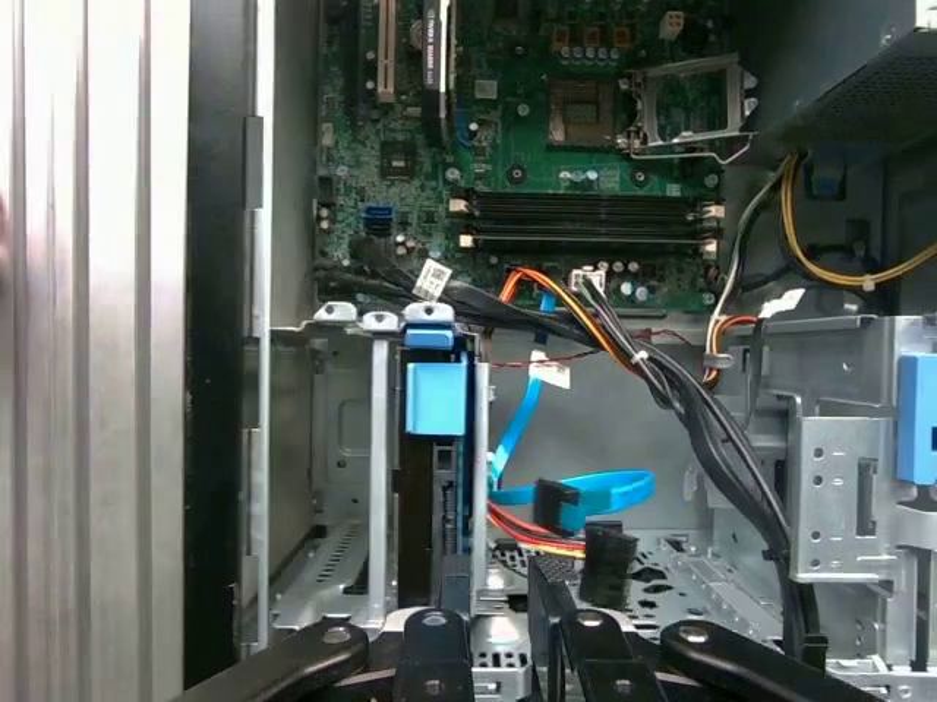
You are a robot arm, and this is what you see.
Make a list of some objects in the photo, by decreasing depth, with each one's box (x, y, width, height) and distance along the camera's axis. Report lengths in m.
- green motherboard: [315, 0, 417, 314]; 0.350 m
- yellow cable: [780, 155, 157, 133]; 0.337 m
- black cable bundle: [315, 237, 282, 111]; 0.298 m
- black cable bundle: [584, 281, 234, 379]; 0.268 m
- black cable connector: [580, 524, 58, 86]; 0.180 m
- black cable connector: [533, 480, 47, 58]; 0.171 m

